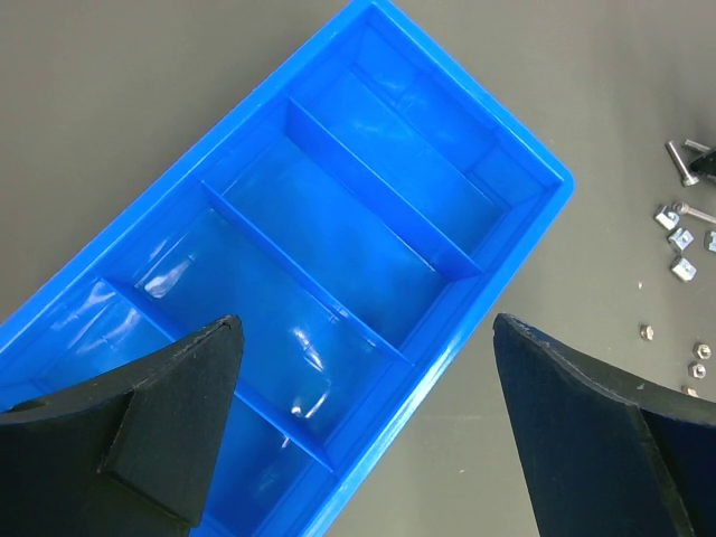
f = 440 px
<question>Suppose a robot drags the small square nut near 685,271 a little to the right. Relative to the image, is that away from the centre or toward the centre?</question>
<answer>away from the centre</answer>
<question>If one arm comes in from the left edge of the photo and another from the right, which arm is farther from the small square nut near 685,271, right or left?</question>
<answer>left</answer>
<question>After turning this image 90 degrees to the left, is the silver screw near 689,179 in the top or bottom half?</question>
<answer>top</answer>
